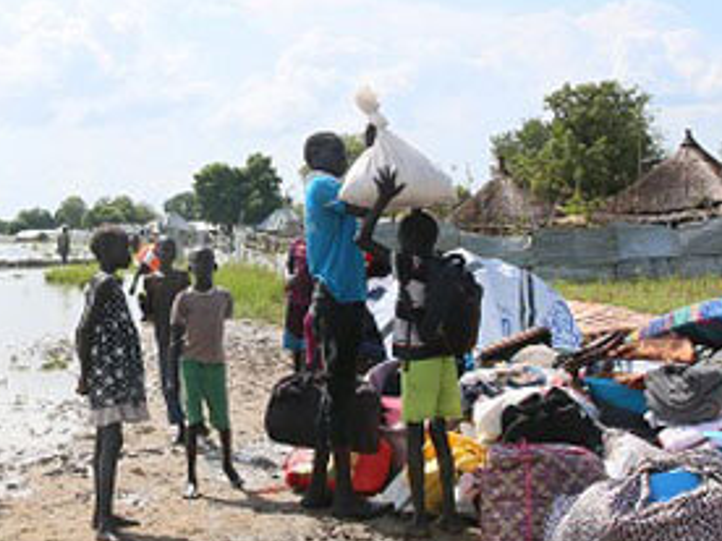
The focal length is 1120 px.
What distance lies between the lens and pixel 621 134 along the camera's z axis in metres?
52.9

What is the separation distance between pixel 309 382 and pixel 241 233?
144 feet

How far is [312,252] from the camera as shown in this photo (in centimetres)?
682

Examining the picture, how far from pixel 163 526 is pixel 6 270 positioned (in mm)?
48788

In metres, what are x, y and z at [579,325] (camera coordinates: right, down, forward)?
(2.10, 0.53, 11.65)

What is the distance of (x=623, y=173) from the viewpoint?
52.7 m

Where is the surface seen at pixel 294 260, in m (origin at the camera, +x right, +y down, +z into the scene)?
(-0.48, -0.07, 7.93)

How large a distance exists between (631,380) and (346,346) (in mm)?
2502

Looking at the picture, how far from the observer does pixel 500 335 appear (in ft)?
39.0

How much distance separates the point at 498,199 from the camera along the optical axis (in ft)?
157

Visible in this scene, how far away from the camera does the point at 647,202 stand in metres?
38.4

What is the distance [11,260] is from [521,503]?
58225 millimetres

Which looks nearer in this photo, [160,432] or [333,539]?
[333,539]

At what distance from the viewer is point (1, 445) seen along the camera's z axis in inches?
423

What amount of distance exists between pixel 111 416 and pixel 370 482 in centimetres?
181

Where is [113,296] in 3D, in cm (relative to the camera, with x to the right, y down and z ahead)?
(-152, 17, 679)

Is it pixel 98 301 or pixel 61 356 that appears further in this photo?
pixel 61 356

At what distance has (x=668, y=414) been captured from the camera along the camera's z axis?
7.83 m

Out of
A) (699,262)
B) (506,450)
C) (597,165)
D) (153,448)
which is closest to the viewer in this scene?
(506,450)

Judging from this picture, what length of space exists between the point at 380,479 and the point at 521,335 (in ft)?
9.74

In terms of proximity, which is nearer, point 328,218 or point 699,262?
point 328,218

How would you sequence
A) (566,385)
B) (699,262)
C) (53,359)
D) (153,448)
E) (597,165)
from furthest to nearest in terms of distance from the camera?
(597,165), (699,262), (53,359), (153,448), (566,385)

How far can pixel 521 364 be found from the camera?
30.1ft
